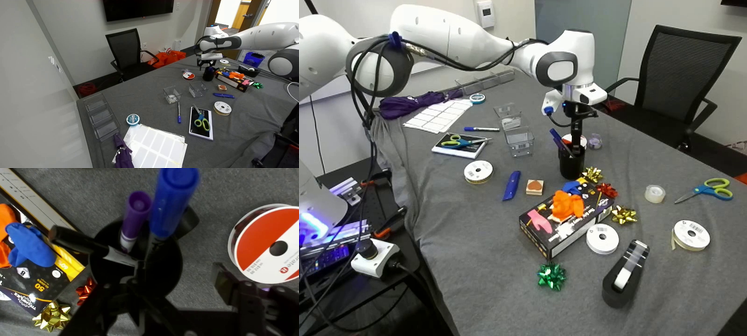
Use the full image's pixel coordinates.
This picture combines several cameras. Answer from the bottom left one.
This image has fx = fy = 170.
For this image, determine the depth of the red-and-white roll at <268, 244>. Estimated at 20.5 cm.
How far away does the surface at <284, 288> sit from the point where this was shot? About 11.3 cm.
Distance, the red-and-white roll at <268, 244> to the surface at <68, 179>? Somewhere around 26.8 cm.
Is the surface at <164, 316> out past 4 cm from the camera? Yes
